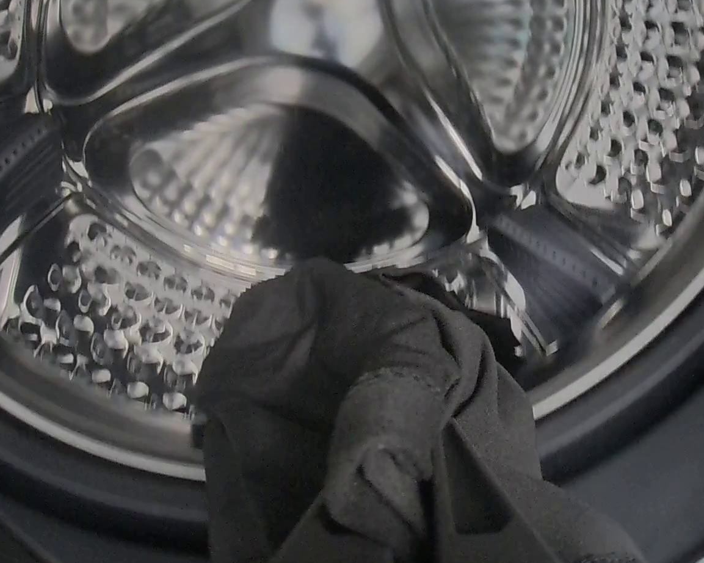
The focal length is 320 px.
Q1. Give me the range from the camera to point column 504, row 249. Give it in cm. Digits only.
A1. 26.3

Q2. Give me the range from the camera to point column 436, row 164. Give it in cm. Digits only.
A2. 26.2

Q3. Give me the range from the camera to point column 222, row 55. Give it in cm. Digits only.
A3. 18.2

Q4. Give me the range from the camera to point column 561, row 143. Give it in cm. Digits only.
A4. 25.4

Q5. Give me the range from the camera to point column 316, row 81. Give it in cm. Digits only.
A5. 20.1

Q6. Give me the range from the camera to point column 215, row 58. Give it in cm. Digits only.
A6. 18.4

